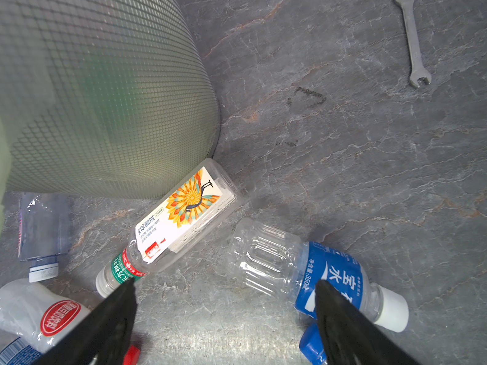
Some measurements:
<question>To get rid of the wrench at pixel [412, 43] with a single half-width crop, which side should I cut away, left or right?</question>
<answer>right</answer>
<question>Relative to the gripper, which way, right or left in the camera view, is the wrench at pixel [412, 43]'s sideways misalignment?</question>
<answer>right</answer>
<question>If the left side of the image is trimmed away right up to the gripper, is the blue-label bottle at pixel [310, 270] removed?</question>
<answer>no</answer>
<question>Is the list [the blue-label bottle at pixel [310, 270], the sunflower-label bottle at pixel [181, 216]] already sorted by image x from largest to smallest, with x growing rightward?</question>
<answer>yes</answer>
